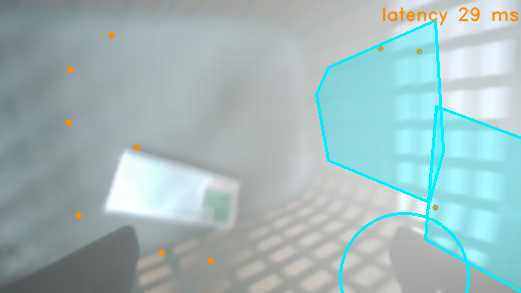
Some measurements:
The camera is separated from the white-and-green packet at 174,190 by 26 cm.
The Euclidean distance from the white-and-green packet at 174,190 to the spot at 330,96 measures 22 cm.
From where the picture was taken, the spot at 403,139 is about 27 cm away.
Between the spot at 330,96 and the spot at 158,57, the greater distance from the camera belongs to the spot at 330,96.
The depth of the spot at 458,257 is 7 cm.
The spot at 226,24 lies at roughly 29 cm from the camera.
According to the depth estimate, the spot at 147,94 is 26 cm from the camera.
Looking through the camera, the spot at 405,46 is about 25 cm away.
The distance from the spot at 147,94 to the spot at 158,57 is 4 cm.
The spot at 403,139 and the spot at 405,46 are 9 cm apart.
